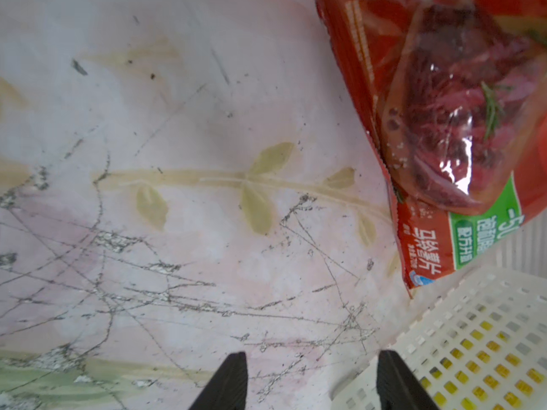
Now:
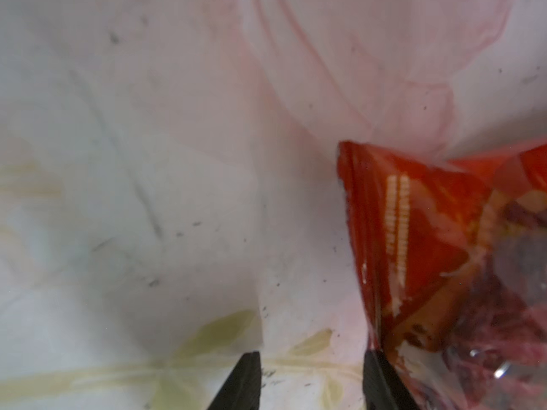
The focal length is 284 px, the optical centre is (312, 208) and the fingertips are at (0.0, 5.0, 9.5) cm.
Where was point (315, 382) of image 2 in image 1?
[350, 215]
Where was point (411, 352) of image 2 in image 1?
[395, 137]
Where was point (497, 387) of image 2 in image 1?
[452, 138]
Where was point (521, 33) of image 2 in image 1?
out of view
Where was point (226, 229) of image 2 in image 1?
[264, 78]
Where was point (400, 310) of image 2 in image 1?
[378, 103]
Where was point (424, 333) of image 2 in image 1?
[397, 114]
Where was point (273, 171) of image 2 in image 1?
[284, 36]
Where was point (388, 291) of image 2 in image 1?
[368, 92]
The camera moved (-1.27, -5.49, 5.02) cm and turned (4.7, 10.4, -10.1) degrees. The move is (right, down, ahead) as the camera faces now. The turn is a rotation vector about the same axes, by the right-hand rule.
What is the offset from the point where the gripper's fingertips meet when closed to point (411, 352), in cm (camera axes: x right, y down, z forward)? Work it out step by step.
Match in image 1: (395, 137)
Lens distortion: small, but non-square pixels can throw off triangulation
Estimated depth ≈ 8.1 cm
Right of the camera ≈ 2.8 cm
Down from the camera ≈ 3.9 cm
Offset = (right, down, depth) - fingertips = (2.8, 3.9, 8.1) - (0.0, 5.0, 9.5) = (2.8, -1.1, -1.4) cm
Between the fingers? maybe
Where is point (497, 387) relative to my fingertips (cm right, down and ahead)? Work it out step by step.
Match in image 1: (452, 138)
Lens distortion: small, but non-square pixels can throw off triangulation
Estimated depth ≈ 7.7 cm
Right of the camera ≈ 5.1 cm
Down from the camera ≈ 4.6 cm
Offset = (right, down, depth) - fingertips = (5.1, 4.6, 7.7) - (0.0, 5.0, 9.5) = (5.1, -0.4, -1.8) cm
Between the fingers? no
